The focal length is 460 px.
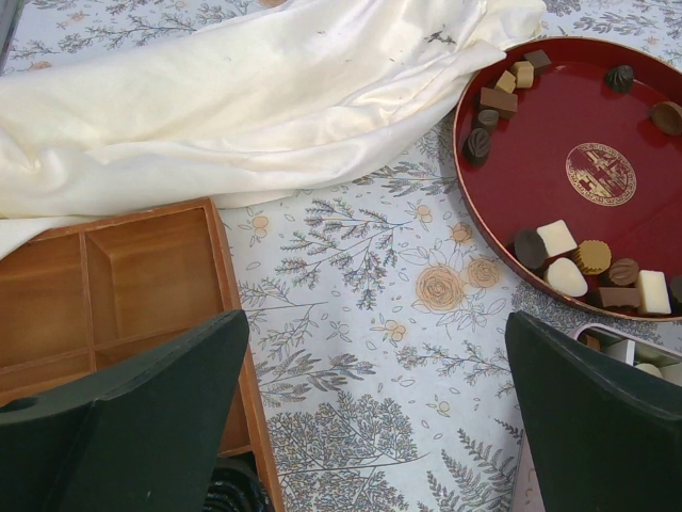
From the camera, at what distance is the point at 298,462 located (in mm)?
315

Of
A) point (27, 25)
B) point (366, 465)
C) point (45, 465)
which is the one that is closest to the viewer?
point (45, 465)

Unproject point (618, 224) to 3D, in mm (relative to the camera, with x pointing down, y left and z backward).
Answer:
(-29, -251, -391)

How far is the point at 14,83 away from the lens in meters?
0.349

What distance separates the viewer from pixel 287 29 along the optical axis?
38.8 centimetres

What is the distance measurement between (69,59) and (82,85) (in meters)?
0.114

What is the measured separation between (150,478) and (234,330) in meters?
0.053

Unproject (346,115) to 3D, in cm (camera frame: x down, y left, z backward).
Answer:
(-11.6, -0.6, -38.2)

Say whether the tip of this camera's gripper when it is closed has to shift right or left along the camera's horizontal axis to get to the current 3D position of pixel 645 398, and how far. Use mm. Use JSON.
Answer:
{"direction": "right", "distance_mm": 40}

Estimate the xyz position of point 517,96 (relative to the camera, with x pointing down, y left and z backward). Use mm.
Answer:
(-152, -168, -422)

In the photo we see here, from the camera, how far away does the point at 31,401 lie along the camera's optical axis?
0.264ft

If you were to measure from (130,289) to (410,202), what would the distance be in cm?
23.3

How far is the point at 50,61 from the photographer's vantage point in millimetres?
440

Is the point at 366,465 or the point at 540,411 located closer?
the point at 540,411

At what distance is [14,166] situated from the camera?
1.082 feet

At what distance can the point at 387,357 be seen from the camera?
344mm

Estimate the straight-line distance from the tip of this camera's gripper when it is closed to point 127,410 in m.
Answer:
0.082

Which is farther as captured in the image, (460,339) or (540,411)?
(460,339)

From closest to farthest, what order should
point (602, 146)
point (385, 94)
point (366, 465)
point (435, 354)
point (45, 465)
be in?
point (45, 465) → point (366, 465) → point (435, 354) → point (385, 94) → point (602, 146)

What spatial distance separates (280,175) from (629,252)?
1.002 feet

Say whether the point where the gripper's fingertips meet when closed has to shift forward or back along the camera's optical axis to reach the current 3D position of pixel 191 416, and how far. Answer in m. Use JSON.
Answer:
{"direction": "back", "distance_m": 0.039}

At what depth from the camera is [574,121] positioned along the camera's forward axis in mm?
435

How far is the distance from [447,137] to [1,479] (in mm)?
418

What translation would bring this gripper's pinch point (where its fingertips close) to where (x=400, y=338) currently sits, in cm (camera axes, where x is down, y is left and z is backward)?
(4.3, -3.4, -20.1)

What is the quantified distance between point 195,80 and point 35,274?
0.620ft

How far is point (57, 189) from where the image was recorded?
12.88 inches

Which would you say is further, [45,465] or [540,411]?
[540,411]
